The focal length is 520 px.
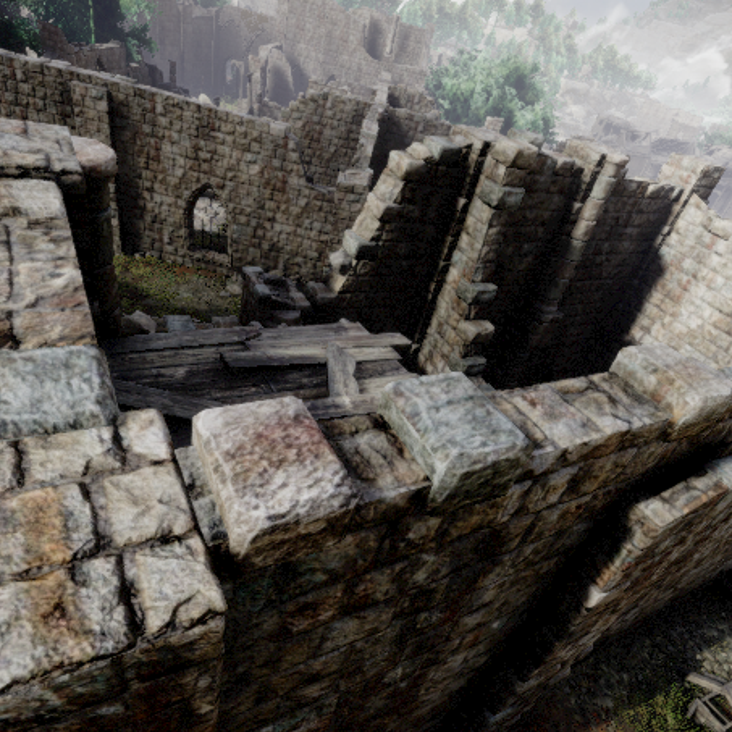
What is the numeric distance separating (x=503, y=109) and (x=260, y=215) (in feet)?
152

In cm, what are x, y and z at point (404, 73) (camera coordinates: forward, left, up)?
(7386, -532, 3892)

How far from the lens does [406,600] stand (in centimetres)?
360

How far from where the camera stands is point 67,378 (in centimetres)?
275

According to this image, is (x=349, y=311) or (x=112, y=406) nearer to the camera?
(x=112, y=406)

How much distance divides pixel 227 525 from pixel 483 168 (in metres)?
12.7

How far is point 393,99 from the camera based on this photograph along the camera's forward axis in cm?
3756

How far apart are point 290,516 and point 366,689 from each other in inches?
126

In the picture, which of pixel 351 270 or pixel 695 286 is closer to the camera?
pixel 351 270

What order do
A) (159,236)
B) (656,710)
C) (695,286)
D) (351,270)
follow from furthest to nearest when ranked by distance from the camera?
(159,236)
(695,286)
(351,270)
(656,710)

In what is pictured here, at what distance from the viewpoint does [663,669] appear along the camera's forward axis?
10233 millimetres

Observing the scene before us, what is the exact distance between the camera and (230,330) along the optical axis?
7268 millimetres

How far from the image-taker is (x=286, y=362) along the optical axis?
264 inches

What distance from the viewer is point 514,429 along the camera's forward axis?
119 inches

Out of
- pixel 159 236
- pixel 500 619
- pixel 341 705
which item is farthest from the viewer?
pixel 159 236

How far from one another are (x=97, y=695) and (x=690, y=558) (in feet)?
31.1

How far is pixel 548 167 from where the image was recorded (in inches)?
574

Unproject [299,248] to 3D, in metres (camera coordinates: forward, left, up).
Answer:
(22.96, 2.83, 4.97)

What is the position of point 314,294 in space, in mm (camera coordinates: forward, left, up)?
(13511, 1311, 1758)

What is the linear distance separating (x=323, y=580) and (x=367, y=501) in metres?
0.65

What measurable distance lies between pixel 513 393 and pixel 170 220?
72.6ft

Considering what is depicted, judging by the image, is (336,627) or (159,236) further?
(159,236)

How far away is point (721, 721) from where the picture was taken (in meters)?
9.40
